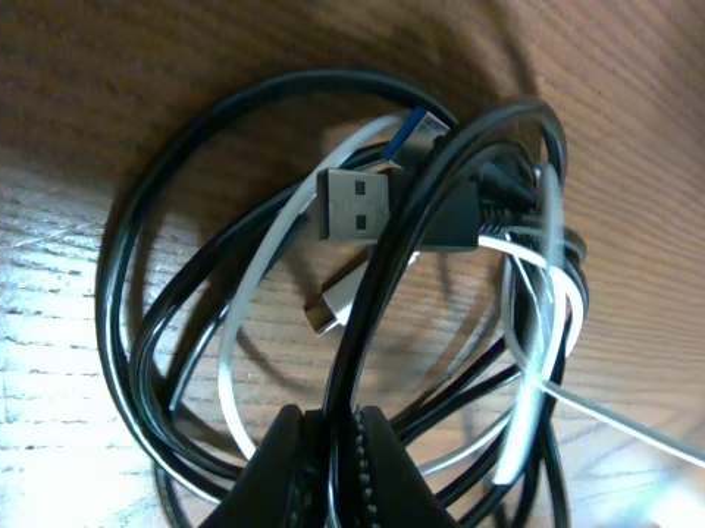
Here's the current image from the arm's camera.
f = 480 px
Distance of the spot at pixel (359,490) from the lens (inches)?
about 3.1 inches

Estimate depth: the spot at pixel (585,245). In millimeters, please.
about 171 millimeters

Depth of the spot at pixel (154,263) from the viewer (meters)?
about 0.098 meters

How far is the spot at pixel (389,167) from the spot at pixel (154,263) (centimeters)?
about 5.6 centimeters

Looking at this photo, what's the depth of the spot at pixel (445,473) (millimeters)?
about 205 millimeters

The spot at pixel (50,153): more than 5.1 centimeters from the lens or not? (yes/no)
yes

